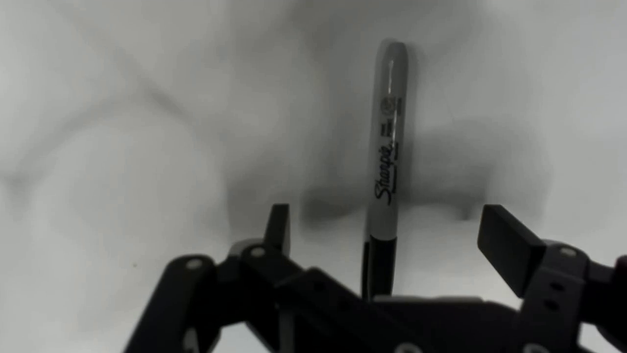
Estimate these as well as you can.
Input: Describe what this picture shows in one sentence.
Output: A black-and-white view of a Sharpie marker lying on a pale surface, with the dark fingers of a gripper open on either side of its lower end.
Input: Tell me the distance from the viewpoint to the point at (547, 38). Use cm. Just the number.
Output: 15.2
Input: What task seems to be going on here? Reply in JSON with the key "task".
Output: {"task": "picking up a marker with the gripper"}
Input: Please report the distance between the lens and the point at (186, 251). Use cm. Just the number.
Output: 17.6
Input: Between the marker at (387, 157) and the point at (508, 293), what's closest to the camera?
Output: marker at (387, 157)
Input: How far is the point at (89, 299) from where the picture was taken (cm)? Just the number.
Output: 18.2
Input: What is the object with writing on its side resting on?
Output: It is resting on a pale, softly shaded surface.
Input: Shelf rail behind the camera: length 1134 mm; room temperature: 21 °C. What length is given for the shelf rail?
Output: The shelf rail's length is given as 1134 mm.
